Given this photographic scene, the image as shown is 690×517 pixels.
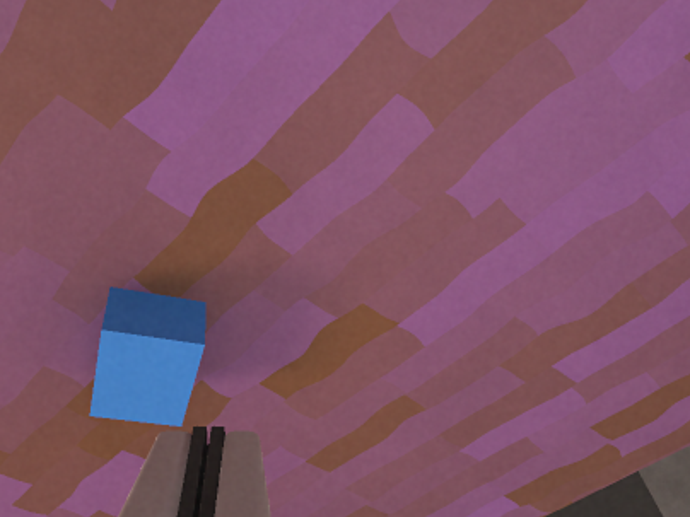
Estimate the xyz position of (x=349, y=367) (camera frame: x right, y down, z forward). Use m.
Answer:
(0.002, 0.048, 0.280)

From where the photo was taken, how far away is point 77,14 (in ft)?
0.57

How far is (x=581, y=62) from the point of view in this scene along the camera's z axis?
207mm

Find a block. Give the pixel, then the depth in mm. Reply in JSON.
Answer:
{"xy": [147, 357], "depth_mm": 227}

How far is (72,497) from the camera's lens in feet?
1.03

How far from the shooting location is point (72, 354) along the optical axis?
25.2cm

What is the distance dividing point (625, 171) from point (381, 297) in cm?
9.6

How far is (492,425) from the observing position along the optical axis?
32.0cm

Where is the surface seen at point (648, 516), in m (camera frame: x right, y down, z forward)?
(0.999, 0.858, 2.176)

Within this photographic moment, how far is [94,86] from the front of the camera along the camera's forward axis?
7.39 inches

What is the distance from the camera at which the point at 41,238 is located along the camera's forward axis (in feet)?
0.71

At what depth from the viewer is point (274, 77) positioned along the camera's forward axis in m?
0.20
